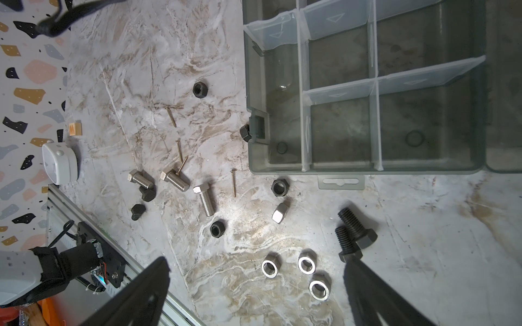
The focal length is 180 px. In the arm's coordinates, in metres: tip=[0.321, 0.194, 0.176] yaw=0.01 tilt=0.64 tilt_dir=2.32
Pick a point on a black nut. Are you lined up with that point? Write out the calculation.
Black nut: pixel (200, 90)
Where the gripper would land, going straight down: (310, 202)
Error right in the picture ≈ -0.174 m
Error up in the picture ≈ 0.158 m
Picture right, in the arm's axes = (cos(yaw), sin(yaw)) = (cos(0.01), sin(0.01)) = (1.000, 0.010)
Picture up, in the arm's axes = (-sin(yaw), cos(yaw)) = (-0.010, 1.000)
Move = error right × picture right + error up × picture up = -0.174 × (1.000, 0.010) + 0.158 × (-0.010, 1.000) = (-0.176, 0.156) m
Goal = tip + move = (0.321, 0.194) + (-0.176, 0.156) = (0.145, 0.350) m
Length of the move = √((-0.176)² + 0.156²) = 0.235 m
Lined up (within 0.02 m)? 0.235 ≥ 0.02, so no
